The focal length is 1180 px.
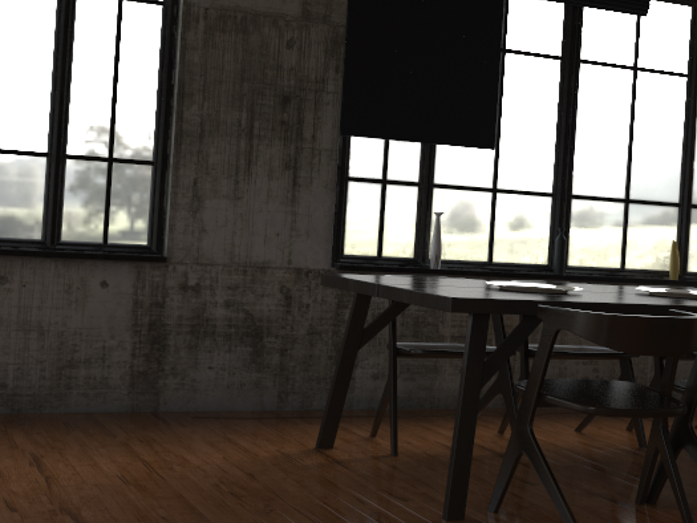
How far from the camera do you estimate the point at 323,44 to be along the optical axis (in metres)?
7.95

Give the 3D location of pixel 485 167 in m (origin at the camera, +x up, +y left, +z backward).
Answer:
(0.69, -1.01, -8.59)

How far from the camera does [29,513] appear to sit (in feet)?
16.6

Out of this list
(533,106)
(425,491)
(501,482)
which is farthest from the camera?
(533,106)

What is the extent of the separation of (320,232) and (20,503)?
3.32 m

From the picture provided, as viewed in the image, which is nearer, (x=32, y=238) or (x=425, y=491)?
(x=425, y=491)

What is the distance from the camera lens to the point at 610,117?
8.99 meters

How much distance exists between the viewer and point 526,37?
8.66 metres

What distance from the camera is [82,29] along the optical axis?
7.44 metres

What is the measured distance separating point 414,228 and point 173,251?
1784mm

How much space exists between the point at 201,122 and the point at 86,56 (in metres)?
0.82

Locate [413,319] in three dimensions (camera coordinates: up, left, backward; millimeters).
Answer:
(-407, -462, -8329)

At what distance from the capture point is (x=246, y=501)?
5454mm

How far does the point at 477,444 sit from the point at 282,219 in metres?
1.99

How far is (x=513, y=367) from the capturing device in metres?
8.66

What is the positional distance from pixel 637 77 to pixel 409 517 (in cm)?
496

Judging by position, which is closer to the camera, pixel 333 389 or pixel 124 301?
pixel 333 389

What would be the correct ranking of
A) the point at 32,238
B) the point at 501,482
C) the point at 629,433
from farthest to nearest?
the point at 629,433, the point at 32,238, the point at 501,482

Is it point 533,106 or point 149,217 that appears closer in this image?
point 149,217

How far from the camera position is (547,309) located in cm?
523

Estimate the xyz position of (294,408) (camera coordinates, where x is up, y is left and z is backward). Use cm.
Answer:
(-99, 36, -802)

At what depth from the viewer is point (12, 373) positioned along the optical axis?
7306 mm

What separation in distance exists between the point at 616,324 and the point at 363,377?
3.43 metres
